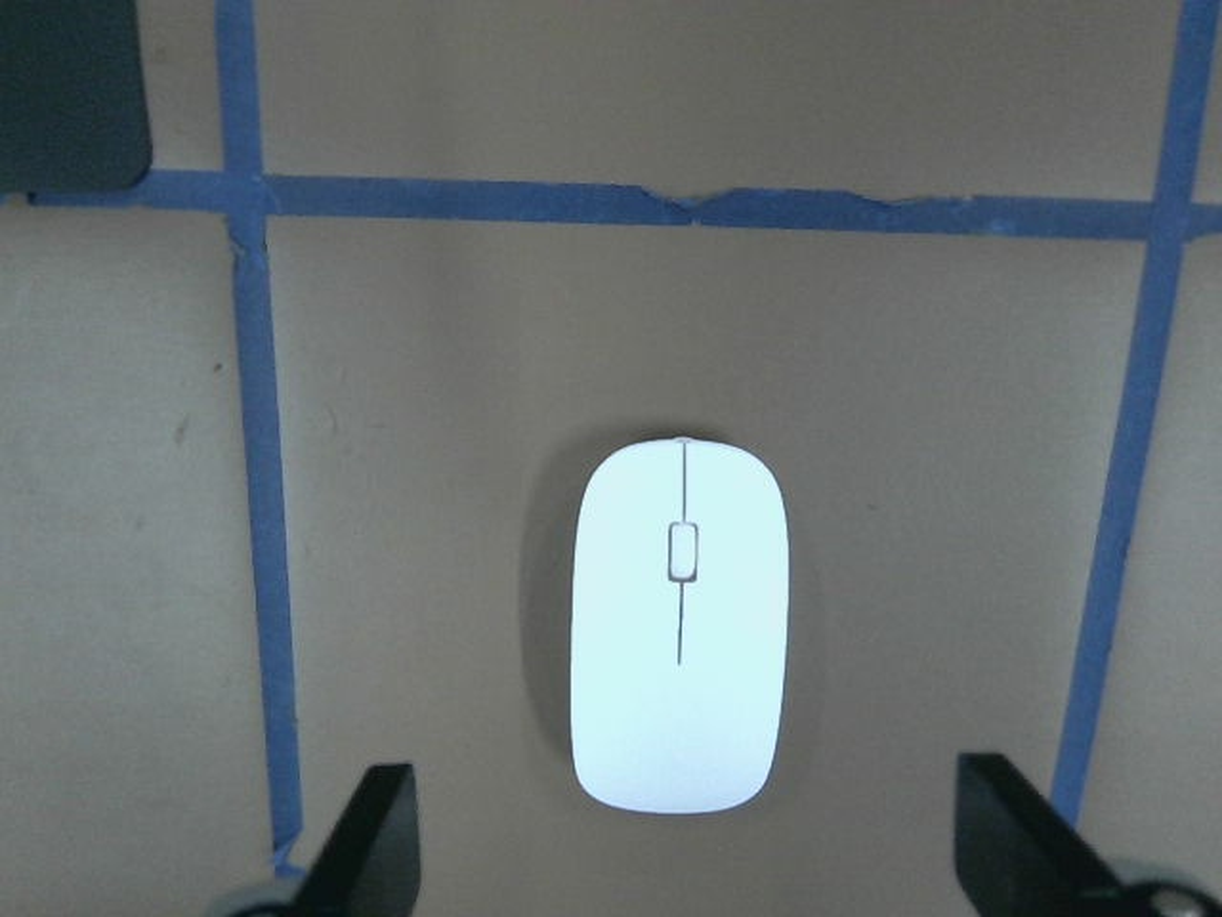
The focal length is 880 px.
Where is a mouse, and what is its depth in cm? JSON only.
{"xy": [680, 553], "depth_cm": 23.1}
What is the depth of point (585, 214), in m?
0.229
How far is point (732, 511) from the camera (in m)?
0.232
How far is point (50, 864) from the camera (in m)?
0.282
